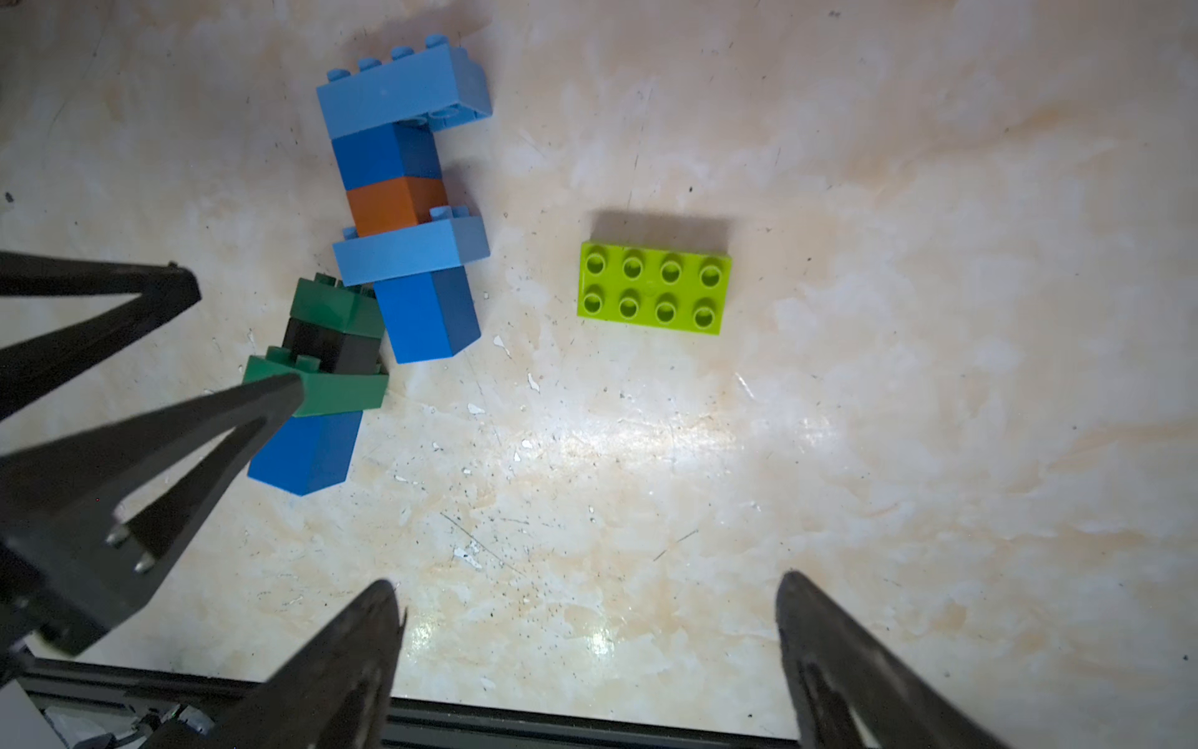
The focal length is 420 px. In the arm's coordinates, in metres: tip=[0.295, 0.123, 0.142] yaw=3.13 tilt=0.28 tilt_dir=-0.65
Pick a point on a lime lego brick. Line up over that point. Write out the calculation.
Lime lego brick: at (638, 284)
Spot straight below the gripper: (646, 388)
Offset right in the picture ≈ -0.005 m
Offset up in the picture ≈ 0.052 m
Picture right, in the arm's axes = (cos(yaw), sin(yaw)) = (cos(3.13), sin(3.13)) = (-1.000, 0.012)
Picture up, in the arm's axes = (-sin(yaw), cos(yaw)) = (-0.012, -1.000)
Move = offset right × picture right + offset up × picture up = -0.005 × (-1.000, 0.012) + 0.052 × (-0.012, -1.000) = (0.004, -0.052) m
New position = tip + move = (0.295, 0.123) + (0.004, -0.052) = (0.299, 0.071) m
Length of the move = √(0.004² + (-0.052)²) = 0.052 m
Lined up already (within 0.02 m)? 0.052 ≥ 0.02, so no
